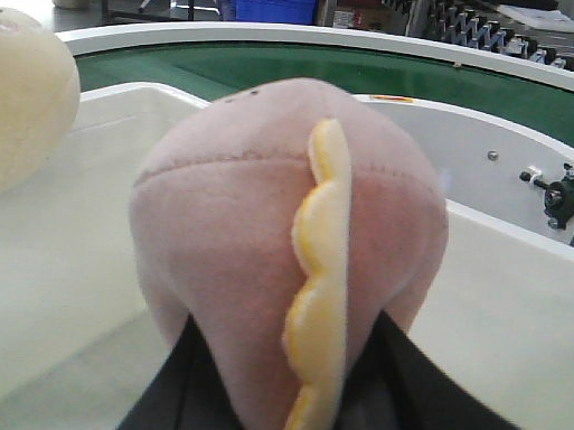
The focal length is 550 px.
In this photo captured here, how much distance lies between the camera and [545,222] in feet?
3.170

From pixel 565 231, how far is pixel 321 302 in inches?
37.93

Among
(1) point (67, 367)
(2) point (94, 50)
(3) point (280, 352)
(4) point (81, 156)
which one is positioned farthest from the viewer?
(2) point (94, 50)

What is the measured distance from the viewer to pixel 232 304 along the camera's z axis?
0.286ft

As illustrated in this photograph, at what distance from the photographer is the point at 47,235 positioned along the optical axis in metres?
0.363

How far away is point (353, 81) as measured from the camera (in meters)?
1.294

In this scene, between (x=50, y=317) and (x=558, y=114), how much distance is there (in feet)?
3.985

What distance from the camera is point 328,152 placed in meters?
0.089

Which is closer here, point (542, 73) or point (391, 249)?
point (391, 249)

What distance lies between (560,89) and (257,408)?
160.1cm

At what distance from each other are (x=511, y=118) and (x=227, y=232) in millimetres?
1248

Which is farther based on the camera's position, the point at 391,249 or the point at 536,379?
the point at 536,379

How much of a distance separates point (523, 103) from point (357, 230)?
1.364 metres

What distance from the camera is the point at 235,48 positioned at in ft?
4.602

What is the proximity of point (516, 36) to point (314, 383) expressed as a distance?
240.0 cm

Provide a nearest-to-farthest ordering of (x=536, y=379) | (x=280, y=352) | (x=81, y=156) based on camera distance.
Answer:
(x=280, y=352)
(x=536, y=379)
(x=81, y=156)

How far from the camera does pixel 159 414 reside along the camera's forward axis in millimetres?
82

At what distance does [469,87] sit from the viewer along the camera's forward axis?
1.374 meters

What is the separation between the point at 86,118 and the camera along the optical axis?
0.361 m

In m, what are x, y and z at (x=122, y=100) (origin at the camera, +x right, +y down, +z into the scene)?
(-0.115, -0.080, 0.385)

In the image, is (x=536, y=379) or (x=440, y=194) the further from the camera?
(x=536, y=379)

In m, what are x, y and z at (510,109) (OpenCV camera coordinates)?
(0.511, -0.242, 1.265)

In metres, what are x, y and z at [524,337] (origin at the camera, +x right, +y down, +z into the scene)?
(0.132, 0.068, 0.313)
